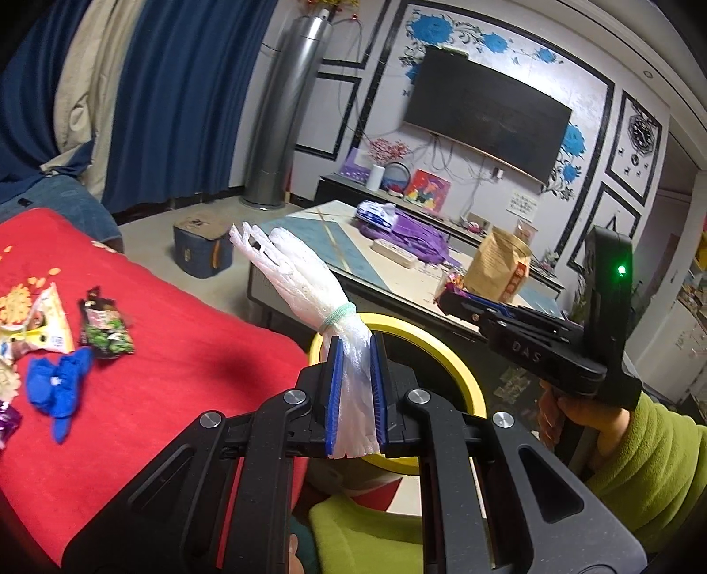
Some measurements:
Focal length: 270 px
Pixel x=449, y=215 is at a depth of 2.1 m.
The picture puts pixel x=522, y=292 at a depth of 1.1 m.
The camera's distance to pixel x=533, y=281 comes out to 1.6 m.
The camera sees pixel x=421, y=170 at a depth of 2.0 m.
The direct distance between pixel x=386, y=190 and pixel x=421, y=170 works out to 0.3 m.
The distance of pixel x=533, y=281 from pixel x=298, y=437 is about 2.0 m.
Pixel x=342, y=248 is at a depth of 0.9 m.
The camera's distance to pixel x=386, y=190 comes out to 2.1 m.
